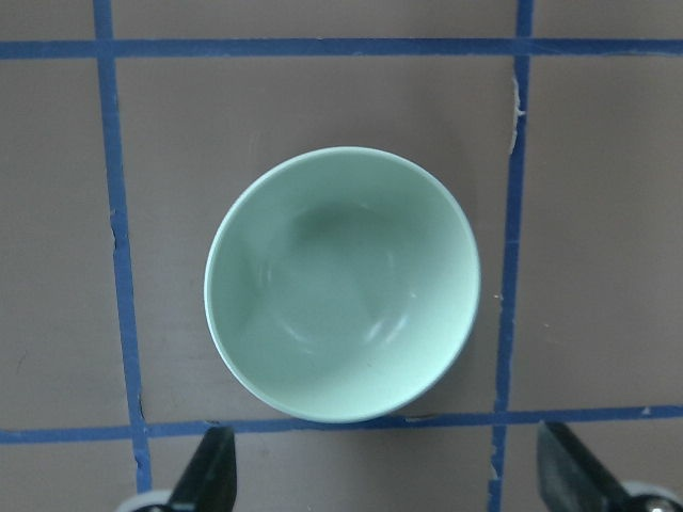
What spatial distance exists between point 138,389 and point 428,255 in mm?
222

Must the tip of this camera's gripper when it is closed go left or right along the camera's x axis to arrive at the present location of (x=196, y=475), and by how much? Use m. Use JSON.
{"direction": "left", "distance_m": 0.048}

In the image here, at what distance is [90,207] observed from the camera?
1.061 ft

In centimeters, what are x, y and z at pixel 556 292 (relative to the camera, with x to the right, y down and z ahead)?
(14.7, 2.6, 34.6)

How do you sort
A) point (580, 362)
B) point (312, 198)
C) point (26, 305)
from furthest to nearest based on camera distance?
1. point (580, 362)
2. point (26, 305)
3. point (312, 198)

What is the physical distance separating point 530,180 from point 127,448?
33.9 cm

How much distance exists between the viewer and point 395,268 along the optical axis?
12.56 inches

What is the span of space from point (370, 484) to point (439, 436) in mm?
63

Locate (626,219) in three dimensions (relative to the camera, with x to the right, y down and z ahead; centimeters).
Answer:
(19.3, -2.5, 33.8)

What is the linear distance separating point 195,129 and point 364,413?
0.669 feet

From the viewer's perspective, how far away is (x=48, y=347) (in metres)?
0.338

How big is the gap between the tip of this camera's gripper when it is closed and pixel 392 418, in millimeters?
207

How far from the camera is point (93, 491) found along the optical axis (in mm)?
359

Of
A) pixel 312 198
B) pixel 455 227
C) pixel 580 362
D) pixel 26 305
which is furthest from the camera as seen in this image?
pixel 580 362

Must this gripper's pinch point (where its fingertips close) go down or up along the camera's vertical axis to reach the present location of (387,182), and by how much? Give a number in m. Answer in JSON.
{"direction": "up", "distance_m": 0.100}

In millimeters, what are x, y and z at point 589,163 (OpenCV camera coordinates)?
(163, -61, 331)

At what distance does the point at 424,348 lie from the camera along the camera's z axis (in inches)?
11.63

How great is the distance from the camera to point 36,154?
31.6 centimetres

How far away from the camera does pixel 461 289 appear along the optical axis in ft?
0.925

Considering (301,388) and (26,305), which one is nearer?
(301,388)

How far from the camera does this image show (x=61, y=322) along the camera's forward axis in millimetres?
336

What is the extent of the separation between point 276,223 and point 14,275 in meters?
0.181

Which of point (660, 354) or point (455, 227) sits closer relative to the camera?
point (455, 227)

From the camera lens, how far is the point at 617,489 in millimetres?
111

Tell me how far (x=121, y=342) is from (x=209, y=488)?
9.91 inches

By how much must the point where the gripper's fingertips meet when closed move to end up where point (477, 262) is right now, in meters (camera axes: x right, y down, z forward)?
(0.061, -0.054, 0.114)
